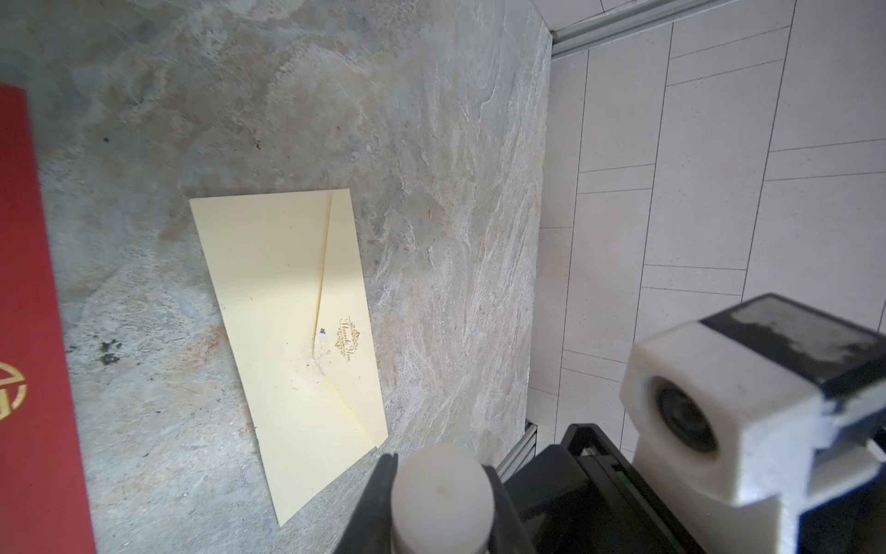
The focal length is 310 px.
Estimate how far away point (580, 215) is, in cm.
61.3
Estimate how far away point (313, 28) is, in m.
0.212
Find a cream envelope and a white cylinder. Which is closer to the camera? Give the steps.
Cream envelope: pixel (287, 312), depth: about 21.7 cm
White cylinder: pixel (441, 499), depth: about 6.6 cm
Depths: 6.6 < 21.7
Closer to the camera: white cylinder
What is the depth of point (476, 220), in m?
0.408
